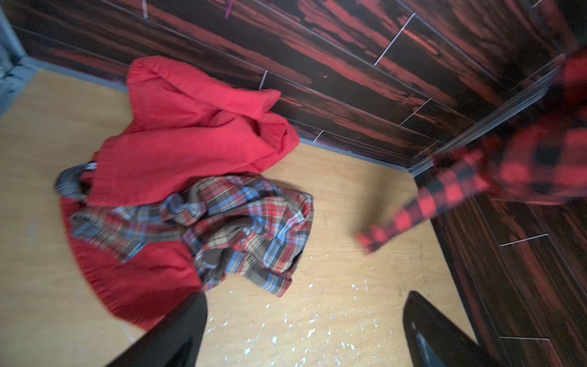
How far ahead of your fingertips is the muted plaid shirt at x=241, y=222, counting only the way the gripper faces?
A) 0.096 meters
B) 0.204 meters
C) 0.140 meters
B) 0.204 meters
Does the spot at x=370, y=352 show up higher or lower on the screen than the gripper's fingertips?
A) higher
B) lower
B) lower
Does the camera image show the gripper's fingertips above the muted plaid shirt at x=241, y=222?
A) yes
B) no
B) no
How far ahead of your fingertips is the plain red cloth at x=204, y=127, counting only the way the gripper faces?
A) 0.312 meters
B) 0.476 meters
A) 0.312 meters
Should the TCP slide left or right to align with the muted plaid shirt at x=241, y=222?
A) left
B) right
A) left
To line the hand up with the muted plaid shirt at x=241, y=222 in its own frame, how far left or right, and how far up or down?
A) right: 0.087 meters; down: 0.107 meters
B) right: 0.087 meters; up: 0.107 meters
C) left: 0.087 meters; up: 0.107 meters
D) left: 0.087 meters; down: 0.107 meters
D) left: 0.087 meters; down: 0.107 meters
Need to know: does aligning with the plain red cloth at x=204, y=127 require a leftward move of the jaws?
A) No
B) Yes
B) Yes
